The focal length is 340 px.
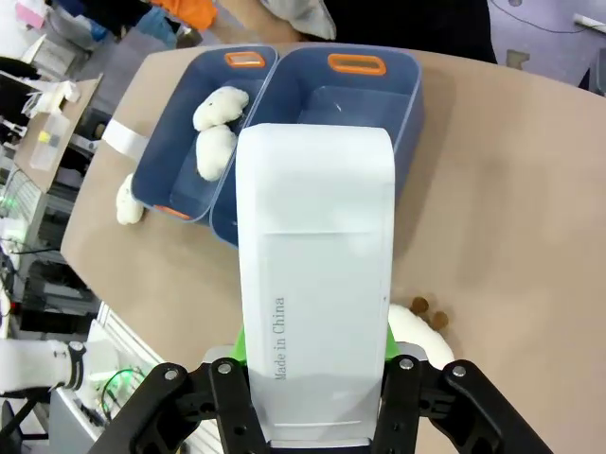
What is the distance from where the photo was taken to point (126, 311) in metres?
0.579

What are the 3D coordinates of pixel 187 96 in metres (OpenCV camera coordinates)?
(-0.202, -0.238, 0.542)

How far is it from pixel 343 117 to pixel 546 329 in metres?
0.379

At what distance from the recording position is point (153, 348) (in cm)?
52.5

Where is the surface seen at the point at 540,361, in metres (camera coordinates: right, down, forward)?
(0.256, 0.139, 0.291)

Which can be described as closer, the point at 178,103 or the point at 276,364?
the point at 276,364

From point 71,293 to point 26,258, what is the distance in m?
0.491

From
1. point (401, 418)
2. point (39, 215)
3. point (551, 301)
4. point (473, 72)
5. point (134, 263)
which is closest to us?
point (401, 418)

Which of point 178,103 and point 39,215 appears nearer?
point 178,103

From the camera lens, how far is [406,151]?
361 mm

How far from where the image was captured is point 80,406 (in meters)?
0.755

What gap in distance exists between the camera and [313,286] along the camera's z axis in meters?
0.108

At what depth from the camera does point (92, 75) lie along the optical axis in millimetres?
3077

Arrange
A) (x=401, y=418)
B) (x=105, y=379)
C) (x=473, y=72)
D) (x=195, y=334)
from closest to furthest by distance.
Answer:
1. (x=401, y=418)
2. (x=473, y=72)
3. (x=195, y=334)
4. (x=105, y=379)

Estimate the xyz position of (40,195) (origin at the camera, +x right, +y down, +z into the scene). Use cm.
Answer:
(-126.1, -18.2, 129.1)

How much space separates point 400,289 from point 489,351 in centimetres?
12.6

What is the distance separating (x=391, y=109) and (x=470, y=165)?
0.429ft

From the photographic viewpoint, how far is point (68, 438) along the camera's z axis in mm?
736

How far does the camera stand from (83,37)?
2.901m

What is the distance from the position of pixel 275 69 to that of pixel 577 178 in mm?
407

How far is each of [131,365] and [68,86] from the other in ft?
5.010

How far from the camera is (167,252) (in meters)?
0.564

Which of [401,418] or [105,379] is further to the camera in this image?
[105,379]
